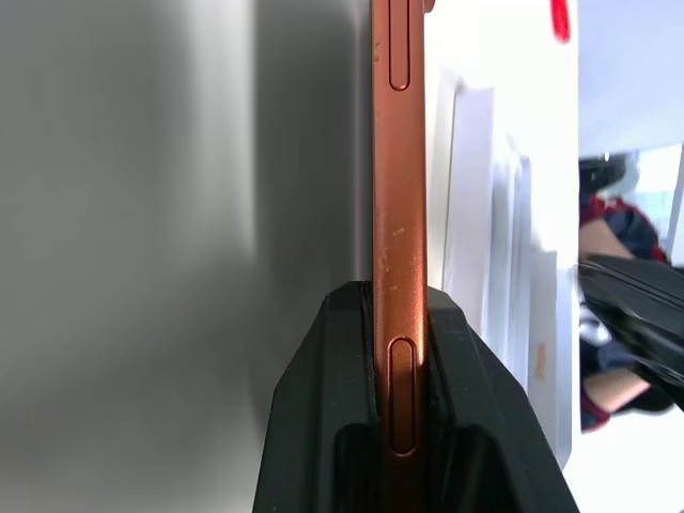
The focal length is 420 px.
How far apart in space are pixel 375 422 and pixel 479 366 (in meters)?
0.019

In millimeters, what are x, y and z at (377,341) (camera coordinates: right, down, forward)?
(6, 13, 67)

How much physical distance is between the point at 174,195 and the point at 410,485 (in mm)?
70

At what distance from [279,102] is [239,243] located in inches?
1.63

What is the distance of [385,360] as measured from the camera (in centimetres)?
6.6

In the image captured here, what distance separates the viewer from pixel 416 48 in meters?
0.075

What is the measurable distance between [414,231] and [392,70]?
0.030 meters

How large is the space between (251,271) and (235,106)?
0.041 m

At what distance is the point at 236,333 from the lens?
0.100m

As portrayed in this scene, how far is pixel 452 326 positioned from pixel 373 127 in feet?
0.123

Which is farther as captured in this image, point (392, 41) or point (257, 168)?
point (257, 168)

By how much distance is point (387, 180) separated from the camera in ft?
0.238

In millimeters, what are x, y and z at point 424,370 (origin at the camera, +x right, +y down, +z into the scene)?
(13, 18, 66)

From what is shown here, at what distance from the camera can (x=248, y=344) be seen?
0.335ft

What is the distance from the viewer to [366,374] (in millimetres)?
61

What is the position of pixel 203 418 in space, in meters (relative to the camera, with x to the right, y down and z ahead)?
(-0.030, 0.035, 0.092)

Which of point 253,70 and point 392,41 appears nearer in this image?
point 392,41

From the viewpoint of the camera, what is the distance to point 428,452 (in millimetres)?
64

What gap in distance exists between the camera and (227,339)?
9.7 centimetres

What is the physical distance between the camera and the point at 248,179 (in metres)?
0.104

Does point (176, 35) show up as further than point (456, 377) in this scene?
Yes
